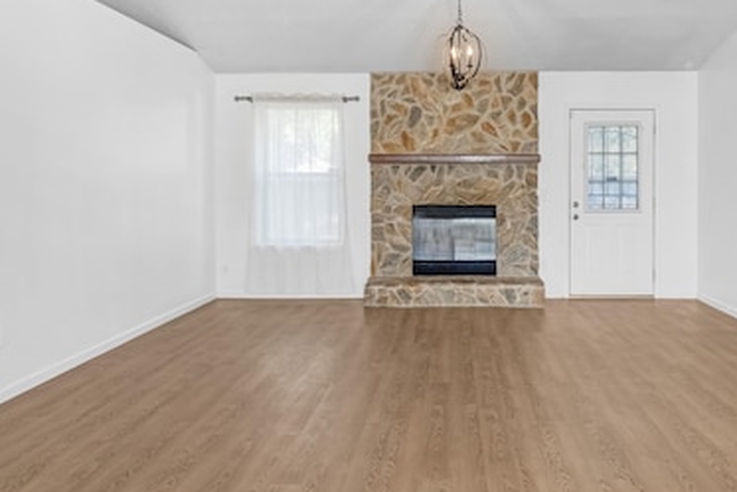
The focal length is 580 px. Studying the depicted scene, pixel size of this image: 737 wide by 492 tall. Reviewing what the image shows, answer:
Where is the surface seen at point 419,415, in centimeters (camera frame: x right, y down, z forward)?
(30, 93, 332)

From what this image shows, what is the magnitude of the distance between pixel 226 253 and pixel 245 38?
2.45 m

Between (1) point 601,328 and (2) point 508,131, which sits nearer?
(1) point 601,328

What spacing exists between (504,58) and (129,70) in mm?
3578

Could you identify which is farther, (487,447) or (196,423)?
(196,423)

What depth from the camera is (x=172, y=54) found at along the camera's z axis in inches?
226

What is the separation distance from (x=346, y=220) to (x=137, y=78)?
2.57 meters

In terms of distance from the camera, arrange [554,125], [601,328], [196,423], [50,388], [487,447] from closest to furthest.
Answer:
[487,447] → [196,423] → [50,388] → [601,328] → [554,125]

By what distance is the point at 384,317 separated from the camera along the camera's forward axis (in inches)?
230

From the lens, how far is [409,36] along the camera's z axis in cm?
558

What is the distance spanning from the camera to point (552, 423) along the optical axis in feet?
10.2

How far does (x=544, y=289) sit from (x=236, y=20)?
4116 millimetres

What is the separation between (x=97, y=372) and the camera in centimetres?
436

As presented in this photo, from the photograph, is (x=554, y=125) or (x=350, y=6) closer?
(x=350, y=6)

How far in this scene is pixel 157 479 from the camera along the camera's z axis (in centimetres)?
279

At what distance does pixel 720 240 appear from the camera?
558 centimetres

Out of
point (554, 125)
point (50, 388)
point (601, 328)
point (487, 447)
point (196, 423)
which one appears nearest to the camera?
point (487, 447)

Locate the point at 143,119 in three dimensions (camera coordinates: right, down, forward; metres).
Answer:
(-1.91, -1.11, 5.27)

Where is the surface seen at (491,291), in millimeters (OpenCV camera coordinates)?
(1311, 467, 6105)

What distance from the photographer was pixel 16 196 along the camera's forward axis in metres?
3.91

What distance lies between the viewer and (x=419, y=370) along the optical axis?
4.12m

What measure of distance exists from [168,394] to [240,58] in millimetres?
3779

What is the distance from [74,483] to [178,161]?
3.72 meters
